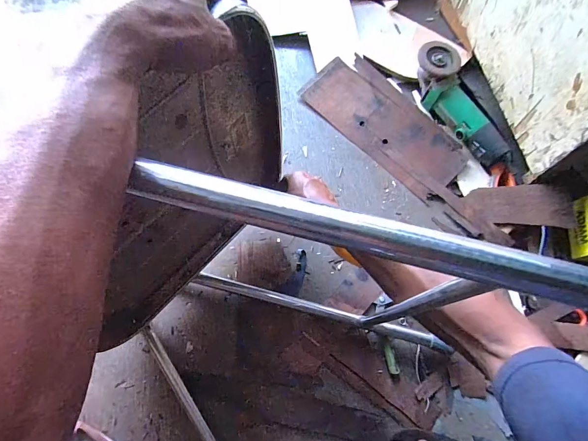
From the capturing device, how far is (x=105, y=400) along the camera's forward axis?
0.525m

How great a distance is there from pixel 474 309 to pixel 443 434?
353 millimetres

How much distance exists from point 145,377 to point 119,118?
1.679 feet

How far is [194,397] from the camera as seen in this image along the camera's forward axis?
0.539 meters

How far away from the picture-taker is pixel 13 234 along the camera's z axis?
128mm

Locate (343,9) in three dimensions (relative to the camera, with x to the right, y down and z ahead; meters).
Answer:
(0.111, -0.467, 0.772)

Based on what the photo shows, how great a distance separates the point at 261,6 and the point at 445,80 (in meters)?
0.438

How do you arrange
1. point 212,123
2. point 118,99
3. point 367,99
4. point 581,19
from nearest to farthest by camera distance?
point 118,99 < point 212,123 < point 581,19 < point 367,99

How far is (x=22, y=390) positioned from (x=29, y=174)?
84 millimetres

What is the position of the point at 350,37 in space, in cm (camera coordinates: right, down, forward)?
(12.5, -39.8, 75.5)

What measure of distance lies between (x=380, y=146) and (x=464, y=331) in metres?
0.466

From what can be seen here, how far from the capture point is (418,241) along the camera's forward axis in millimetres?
173

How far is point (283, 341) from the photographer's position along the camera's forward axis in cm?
56.9

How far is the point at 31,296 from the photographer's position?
0.418 ft

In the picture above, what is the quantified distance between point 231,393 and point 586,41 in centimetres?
76.3

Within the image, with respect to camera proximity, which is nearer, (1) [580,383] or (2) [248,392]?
(1) [580,383]

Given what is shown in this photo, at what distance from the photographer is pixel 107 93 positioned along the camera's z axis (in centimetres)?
16.9

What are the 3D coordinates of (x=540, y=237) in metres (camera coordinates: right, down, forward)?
(0.448, 0.033, 0.599)

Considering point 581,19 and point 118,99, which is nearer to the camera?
point 118,99

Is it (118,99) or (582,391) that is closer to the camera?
(118,99)

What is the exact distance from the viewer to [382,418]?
1.710 feet

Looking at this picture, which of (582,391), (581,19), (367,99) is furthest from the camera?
(367,99)

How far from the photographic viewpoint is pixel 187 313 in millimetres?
574
